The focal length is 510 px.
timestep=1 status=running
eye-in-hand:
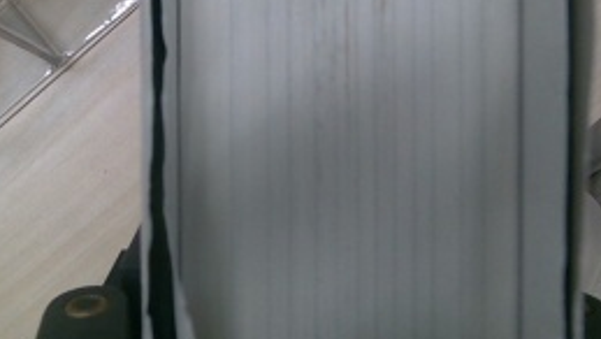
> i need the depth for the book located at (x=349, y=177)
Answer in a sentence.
The book located at (x=349, y=177) appears at a camera distance of 6.2cm.
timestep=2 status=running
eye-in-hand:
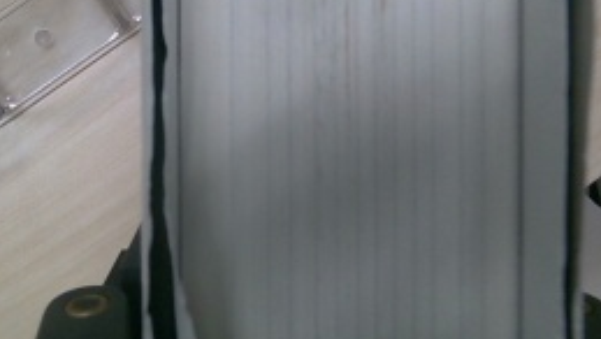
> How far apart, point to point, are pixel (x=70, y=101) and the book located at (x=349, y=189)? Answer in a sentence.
The vector from pixel (x=70, y=101) to the book located at (x=349, y=189) has a length of 23.4cm.
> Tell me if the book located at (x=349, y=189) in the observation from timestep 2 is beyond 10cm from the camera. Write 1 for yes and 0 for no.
0
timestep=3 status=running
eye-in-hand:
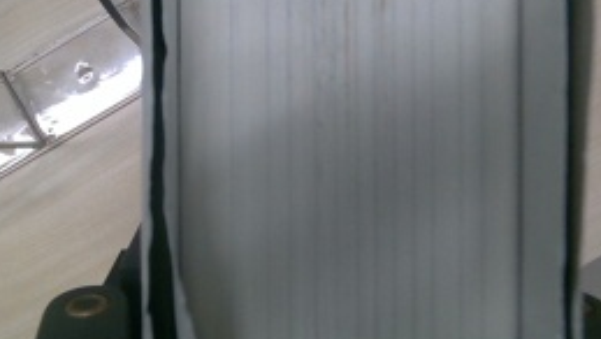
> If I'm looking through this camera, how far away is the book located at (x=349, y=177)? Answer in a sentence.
Measured from the camera, the book located at (x=349, y=177) is 6.2cm away.
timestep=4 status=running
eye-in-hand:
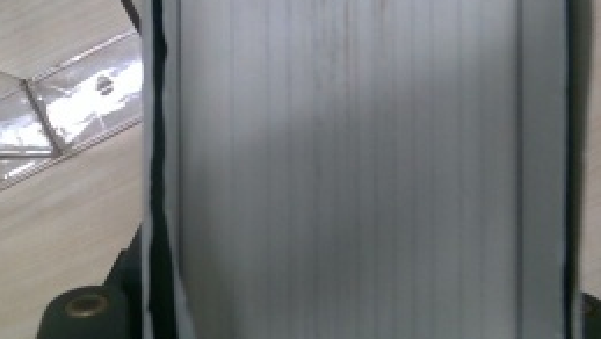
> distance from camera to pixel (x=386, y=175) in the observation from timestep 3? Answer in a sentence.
The distance between the lens and pixel (x=386, y=175) in the observation from timestep 3 is 6.1cm.
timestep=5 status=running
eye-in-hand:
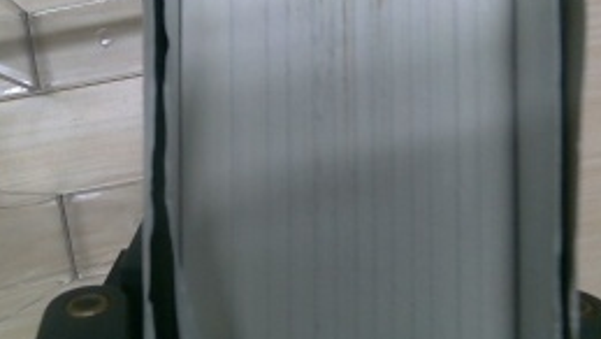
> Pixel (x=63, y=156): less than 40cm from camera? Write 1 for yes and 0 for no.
1
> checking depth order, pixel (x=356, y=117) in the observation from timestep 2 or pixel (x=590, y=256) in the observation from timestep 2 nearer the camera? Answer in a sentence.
In the comparison between pixel (x=356, y=117) in the observation from timestep 2 and pixel (x=590, y=256) in the observation from timestep 2, the closer to the camera is pixel (x=356, y=117) in the observation from timestep 2.
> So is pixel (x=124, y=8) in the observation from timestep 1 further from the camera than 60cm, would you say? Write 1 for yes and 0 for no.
0
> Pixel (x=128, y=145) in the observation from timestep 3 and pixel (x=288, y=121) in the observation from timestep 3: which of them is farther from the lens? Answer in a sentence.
Between pixel (x=128, y=145) in the observation from timestep 3 and pixel (x=288, y=121) in the observation from timestep 3, the greater distance from the camera belongs to pixel (x=128, y=145) in the observation from timestep 3.
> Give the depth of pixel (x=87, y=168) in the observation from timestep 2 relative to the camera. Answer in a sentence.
The distance between the camera and pixel (x=87, y=168) in the observation from timestep 2 comes out to 25.7cm.
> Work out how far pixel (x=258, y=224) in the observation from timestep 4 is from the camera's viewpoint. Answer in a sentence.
Relative to the camera, pixel (x=258, y=224) in the observation from timestep 4 sits at a depth of 6.1cm.
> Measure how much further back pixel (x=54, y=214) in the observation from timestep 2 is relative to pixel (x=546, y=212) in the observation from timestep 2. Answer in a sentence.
Pixel (x=54, y=214) in the observation from timestep 2 is more remote from the camera than pixel (x=546, y=212) in the observation from timestep 2 by 19.3cm.
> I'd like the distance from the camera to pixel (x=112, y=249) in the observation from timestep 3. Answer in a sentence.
Pixel (x=112, y=249) in the observation from timestep 3 sits 27.0cm from the camera.
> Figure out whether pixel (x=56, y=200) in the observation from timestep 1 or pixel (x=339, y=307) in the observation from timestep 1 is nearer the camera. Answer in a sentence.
Between pixel (x=339, y=307) in the observation from timestep 1 and pixel (x=56, y=200) in the observation from timestep 1, the lens is nearest to pixel (x=339, y=307) in the observation from timestep 1.
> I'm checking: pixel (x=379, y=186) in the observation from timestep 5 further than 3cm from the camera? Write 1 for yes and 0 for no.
1
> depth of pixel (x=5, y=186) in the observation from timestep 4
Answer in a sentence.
The scene depth at pixel (x=5, y=186) in the observation from timestep 4 is 26.1cm.
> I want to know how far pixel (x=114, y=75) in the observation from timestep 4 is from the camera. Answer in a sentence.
Seen from the camera, pixel (x=114, y=75) in the observation from timestep 4 lies at a depth of 26.7cm.
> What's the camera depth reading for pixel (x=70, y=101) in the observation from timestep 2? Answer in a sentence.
Pixel (x=70, y=101) in the observation from timestep 2 lies at roughly 25.5cm from the camera.
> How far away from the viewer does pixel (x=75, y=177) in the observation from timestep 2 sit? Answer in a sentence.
Pixel (x=75, y=177) in the observation from timestep 2 has a depth from the camera of 25.6cm.
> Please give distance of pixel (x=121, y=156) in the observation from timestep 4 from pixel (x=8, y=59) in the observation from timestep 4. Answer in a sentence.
Between pixel (x=121, y=156) in the observation from timestep 4 and pixel (x=8, y=59) in the observation from timestep 4, the distance is 8.0cm.
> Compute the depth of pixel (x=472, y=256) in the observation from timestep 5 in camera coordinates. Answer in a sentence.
The distance between the lens and pixel (x=472, y=256) in the observation from timestep 5 is 6.5cm.
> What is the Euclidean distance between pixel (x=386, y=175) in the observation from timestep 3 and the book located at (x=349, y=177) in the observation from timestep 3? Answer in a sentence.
As the crow flies, pixel (x=386, y=175) in the observation from timestep 3 to the book located at (x=349, y=177) in the observation from timestep 3 is 0.4cm.
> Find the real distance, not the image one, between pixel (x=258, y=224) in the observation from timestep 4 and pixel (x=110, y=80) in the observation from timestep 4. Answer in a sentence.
The distance separating pixel (x=258, y=224) in the observation from timestep 4 and pixel (x=110, y=80) in the observation from timestep 4 is roughly 23.4cm.
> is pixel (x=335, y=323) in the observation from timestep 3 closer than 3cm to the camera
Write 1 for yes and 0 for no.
0
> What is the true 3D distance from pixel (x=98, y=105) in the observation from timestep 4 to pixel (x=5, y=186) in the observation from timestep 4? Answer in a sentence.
Going straight from pixel (x=98, y=105) in the observation from timestep 4 to pixel (x=5, y=186) in the observation from timestep 4 covers 6.8cm.
